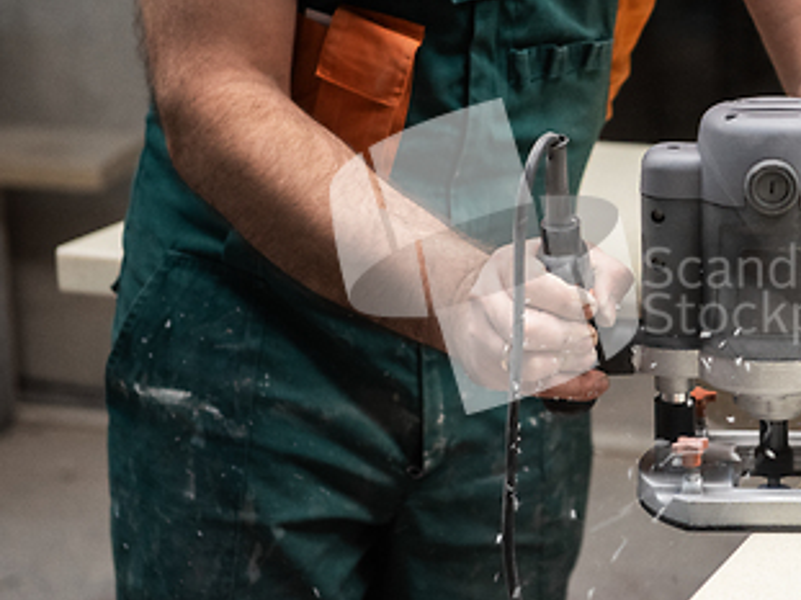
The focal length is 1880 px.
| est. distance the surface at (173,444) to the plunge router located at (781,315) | 0.55 m |
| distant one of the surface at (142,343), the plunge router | the surface at (142,343) |
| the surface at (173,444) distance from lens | 1.47 m |
